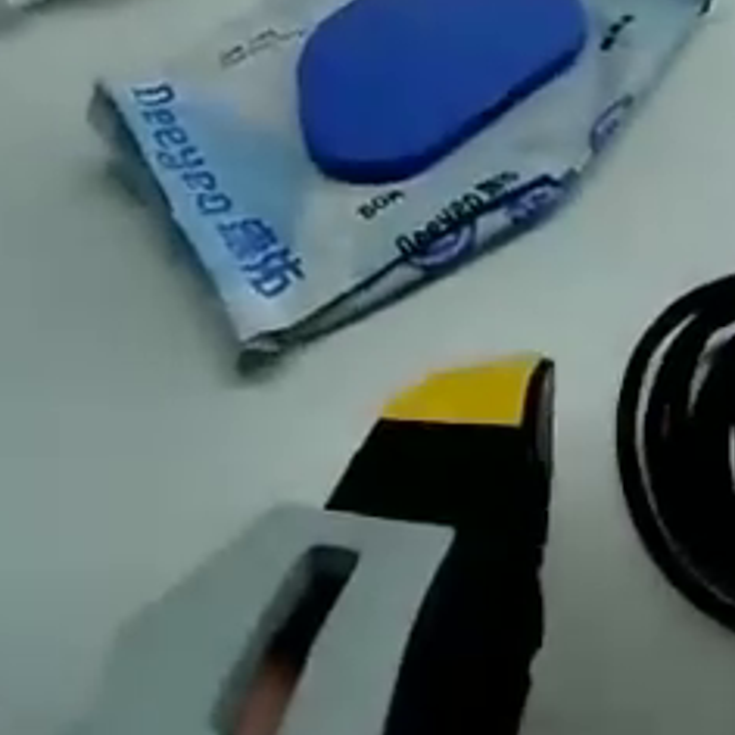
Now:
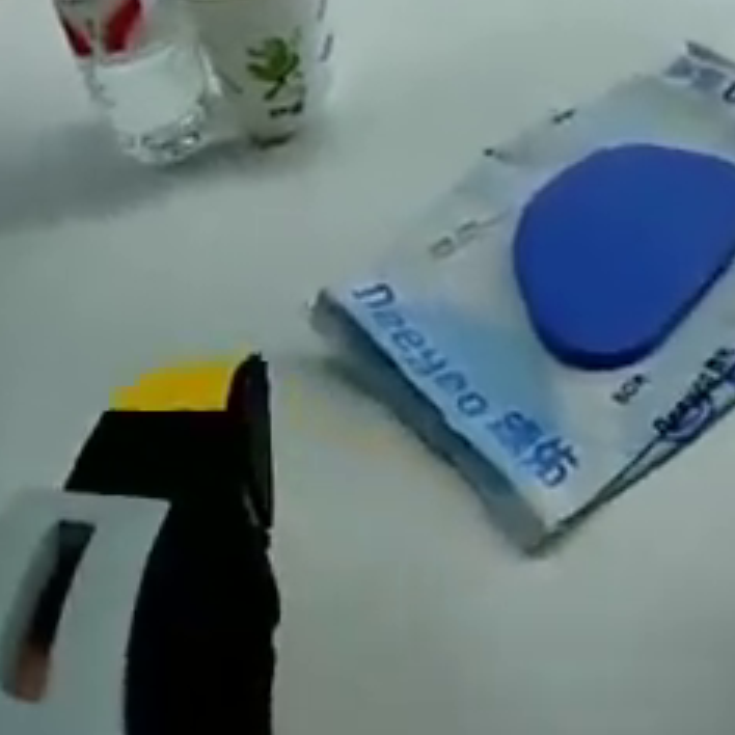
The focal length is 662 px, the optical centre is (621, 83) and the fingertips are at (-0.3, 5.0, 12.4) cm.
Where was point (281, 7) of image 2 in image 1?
out of view
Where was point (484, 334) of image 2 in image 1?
[250, 138]
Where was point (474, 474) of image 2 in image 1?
[199, 276]
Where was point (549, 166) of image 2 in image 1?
out of view
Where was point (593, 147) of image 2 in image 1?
out of view
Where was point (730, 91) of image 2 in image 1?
out of view
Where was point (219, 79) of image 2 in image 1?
out of view
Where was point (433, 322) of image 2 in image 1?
[202, 123]
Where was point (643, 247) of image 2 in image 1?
[439, 63]
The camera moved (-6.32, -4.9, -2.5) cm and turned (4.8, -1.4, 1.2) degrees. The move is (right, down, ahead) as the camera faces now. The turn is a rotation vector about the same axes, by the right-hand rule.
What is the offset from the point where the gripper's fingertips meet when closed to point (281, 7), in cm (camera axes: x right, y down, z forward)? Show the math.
Same point in image 1: out of view, so can't triangulate
Depth by eye ≈ 23.3 cm
Right of the camera ≈ -13.3 cm
Down from the camera ≈ -3.0 cm
From the fingertips = (right, down, depth) - fingertips = (-13.3, -3.0, 23.3) - (-0.3, 5.0, 12.4) = (-13.0, -8.0, 10.9) cm
Between the fingers? no
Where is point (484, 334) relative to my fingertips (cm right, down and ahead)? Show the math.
Same point in image 1: (250, 138)
Lens distortion: too large to triangulate
Depth by eye ≈ 20.6 cm
Right of the camera ≈ -4.6 cm
Down from the camera ≈ 8.4 cm
From the fingertips = (right, down, depth) - fingertips = (-4.6, 8.4, 20.6) - (-0.3, 5.0, 12.4) = (-4.3, 3.4, 8.2) cm
Between the fingers? no
